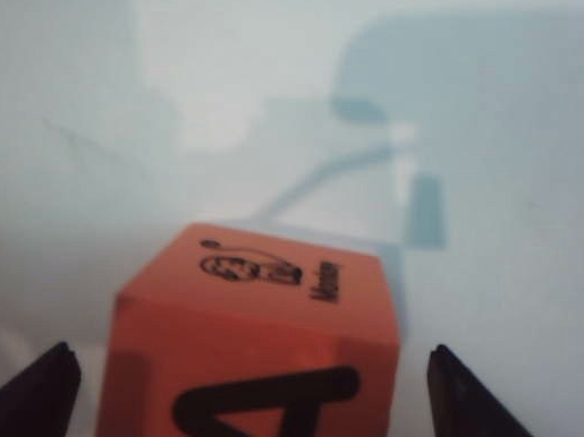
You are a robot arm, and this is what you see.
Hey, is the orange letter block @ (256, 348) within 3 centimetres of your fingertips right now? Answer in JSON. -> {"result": true}
